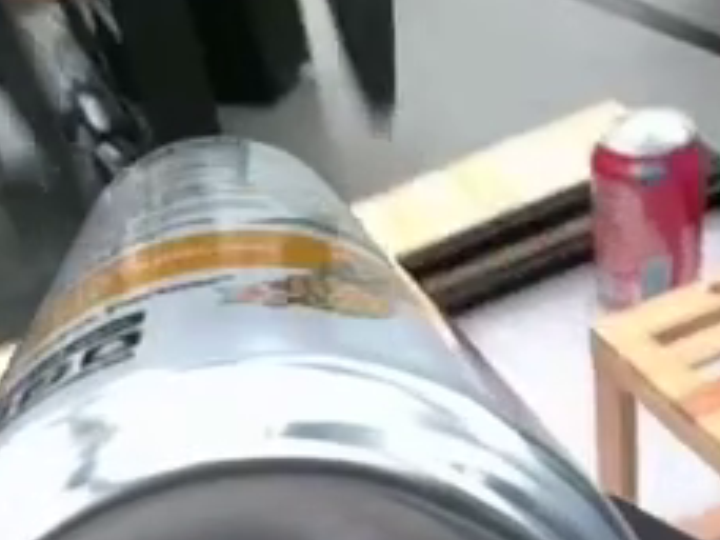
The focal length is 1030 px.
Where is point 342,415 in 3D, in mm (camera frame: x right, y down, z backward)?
(-1, 10, -74)

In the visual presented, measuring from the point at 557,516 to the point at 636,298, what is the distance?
2.227 ft

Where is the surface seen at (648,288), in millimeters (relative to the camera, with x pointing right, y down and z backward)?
(183, 14, -728)

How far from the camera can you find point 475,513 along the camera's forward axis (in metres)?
0.072

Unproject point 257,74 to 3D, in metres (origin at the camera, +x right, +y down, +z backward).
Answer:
(-0.293, -0.537, -2.874)

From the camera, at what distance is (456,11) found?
321.1 centimetres

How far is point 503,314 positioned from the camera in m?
0.771

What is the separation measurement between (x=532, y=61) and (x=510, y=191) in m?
2.052

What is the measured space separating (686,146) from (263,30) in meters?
2.237

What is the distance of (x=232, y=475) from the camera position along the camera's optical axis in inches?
2.73

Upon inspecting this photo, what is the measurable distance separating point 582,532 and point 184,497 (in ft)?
0.092

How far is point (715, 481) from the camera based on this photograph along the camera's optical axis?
2.029ft

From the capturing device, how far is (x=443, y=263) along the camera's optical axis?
83.5 centimetres

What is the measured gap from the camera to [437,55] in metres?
3.006

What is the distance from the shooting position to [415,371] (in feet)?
0.269

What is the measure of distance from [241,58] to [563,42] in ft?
2.770

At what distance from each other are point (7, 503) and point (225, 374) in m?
0.019

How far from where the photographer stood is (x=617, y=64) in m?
2.760
